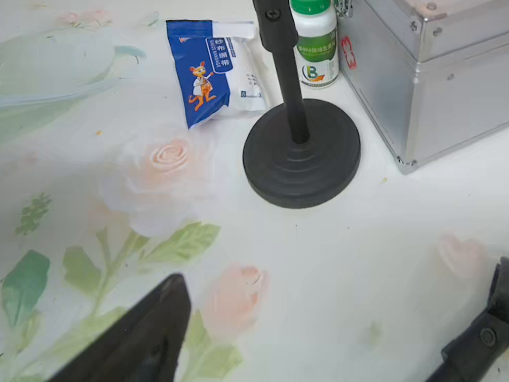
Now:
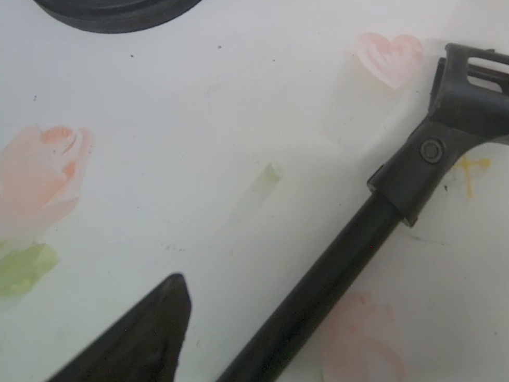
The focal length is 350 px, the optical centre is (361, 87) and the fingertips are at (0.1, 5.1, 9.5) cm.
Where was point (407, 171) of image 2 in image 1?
[470, 349]
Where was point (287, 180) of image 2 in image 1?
[386, 336]
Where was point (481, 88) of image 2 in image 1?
out of view
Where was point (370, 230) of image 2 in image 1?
out of view
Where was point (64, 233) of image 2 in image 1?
[247, 341]
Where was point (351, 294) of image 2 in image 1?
out of view
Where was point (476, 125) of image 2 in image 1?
out of view
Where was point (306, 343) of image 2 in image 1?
out of view
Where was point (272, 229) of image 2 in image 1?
[374, 371]
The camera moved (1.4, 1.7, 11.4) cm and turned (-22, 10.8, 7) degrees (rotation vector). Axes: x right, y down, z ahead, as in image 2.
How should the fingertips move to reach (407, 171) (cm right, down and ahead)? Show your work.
Same point in image 1: (470, 349)
Lens distortion: small
With the camera's turn undone = (470, 349) rotated by (22, -10.8, -7) degrees = (406, 166)
Parallax in y = 166 − 171 = -5 px, too small to triangulate
Estimated depth ≈ 13.9 cm
Right of the camera ≈ 1.8 cm
Down from the camera ≈ 3.1 cm
From the fingertips = (right, down, depth) − fingertips = (1.8, 3.1, 13.9) − (0.1, 5.1, 9.5) = (1.7, -2.0, 4.4) cm
Is that point where the fingertips would close? no
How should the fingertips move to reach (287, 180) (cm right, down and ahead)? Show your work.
Same point in image 1: (386, 336)
Lens distortion: small
With the camera's turn undone = (386, 336) rotated by (22, -10.8, -7) degrees = (338, 170)
Parallax in x = 338 − 287 = 51 px
Pixels from centre = 338 − 361 = -23 px
Depth = (focal length × move right − pixels from centre × move ahead) ÷ parallax = (350 × 1.4 − (-23) × 11.4) ÷ 51 = (490 − (-262.2)) ÷ 51 = 752.2 ÷ 51 = 14.7 cm
Right of the camera ≈ -3.1 cm
Down from the camera ≈ 3.6 cm
From the fingertips = (right, down, depth) − fingertips = (-3.1, 3.6, 14.7) − (0.1, 5.1, 9.5) = (-3.2, -1.5, 5.2) cm
Is that point where the fingertips would close? no
